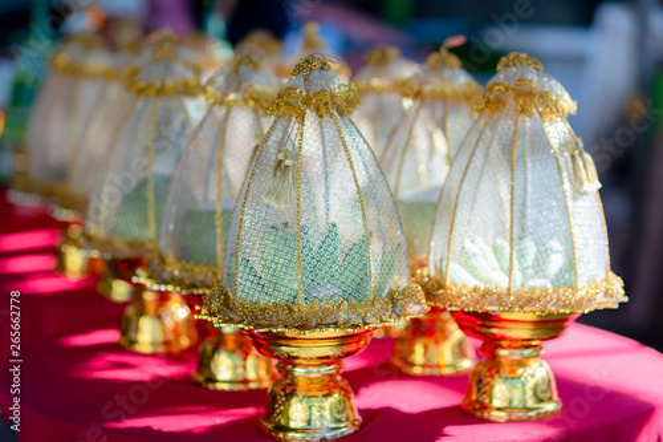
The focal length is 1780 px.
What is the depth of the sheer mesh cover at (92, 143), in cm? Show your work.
Opposite edges: (125, 51), (70, 209)
True span ≈ 15.7 cm
Apparent span = √((125 − 70)² + (209 − 51)²) = 167 px
Depth = focal length × true span ÷ apparent span = 1780 × 15.7 ÷ 167 = 167.3 cm
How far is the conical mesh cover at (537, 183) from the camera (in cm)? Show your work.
Opposite edges: (524, 53), (524, 312)
True span ≈ 18.1 cm
Apparent span = 312 − 53 = 259 px
Depth = focal length × true span ÷ apparent span = 1780 × 18.1 ÷ 259 = 124.4 cm
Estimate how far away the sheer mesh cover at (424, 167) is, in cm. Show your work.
Opposite edges: (470, 74), (409, 257)
True span ≈ 15.2 cm
Apparent span = √((470 − 409)² + (257 − 74)²) = 193 px
Depth = focal length × true span ÷ apparent span = 1780 × 15.2 ÷ 193 = 140.2 cm
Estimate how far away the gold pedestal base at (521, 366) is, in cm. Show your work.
Opposite edges: (453, 315), (579, 315)
True span ≈ 8.9 cm
Apparent span = 579 − 453 = 126 px
Depth = focal length × true span ÷ apparent span = 1780 × 8.9 ÷ 126 = 125.7 cm
